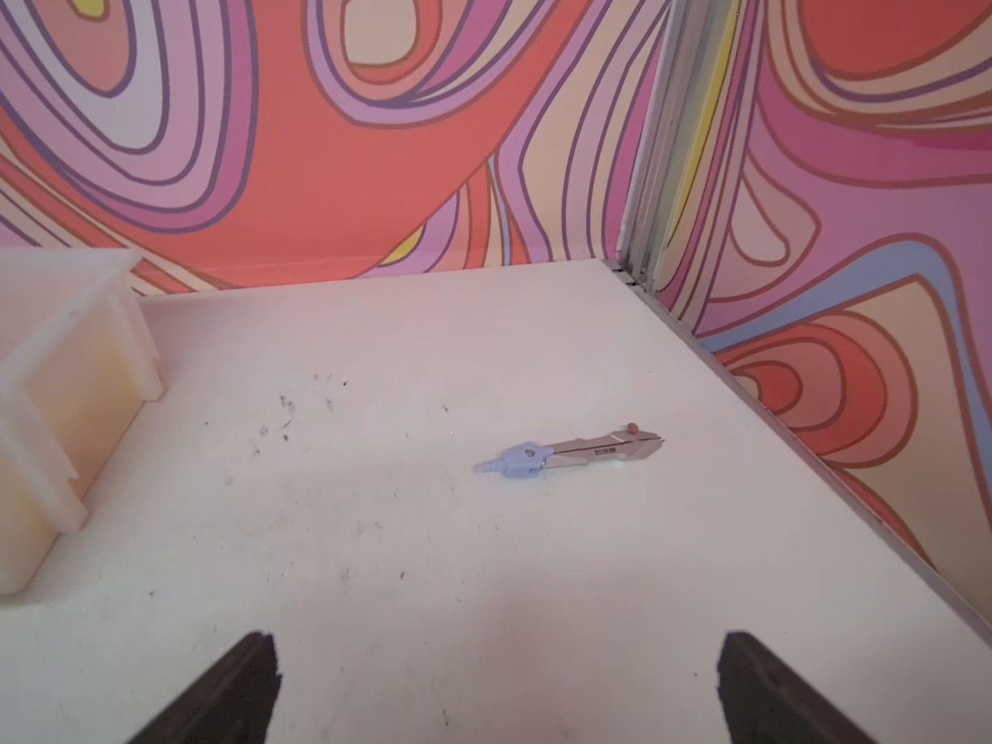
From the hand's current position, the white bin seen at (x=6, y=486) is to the left.
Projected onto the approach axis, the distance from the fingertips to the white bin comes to 8.7 cm.
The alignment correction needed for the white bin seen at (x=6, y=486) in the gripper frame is 19.4 cm left and 2.7 cm down.
